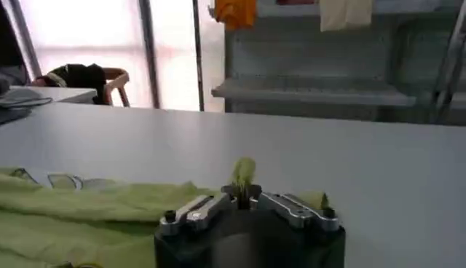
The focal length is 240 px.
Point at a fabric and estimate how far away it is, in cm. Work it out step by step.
Pixel: (345, 14)
Edges: (320, 15), (370, 15)
Size in pixels = 370 - 320 = 50 px
Physical size ~ 19.0 cm
Depth = focal length * physical size / size in pixels = 240 * 19.0 / 50 = 91.2 cm
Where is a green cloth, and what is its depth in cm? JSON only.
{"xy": [88, 225], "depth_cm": 26.6}
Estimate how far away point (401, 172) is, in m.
0.36
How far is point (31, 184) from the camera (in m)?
0.32
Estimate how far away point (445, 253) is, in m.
0.23
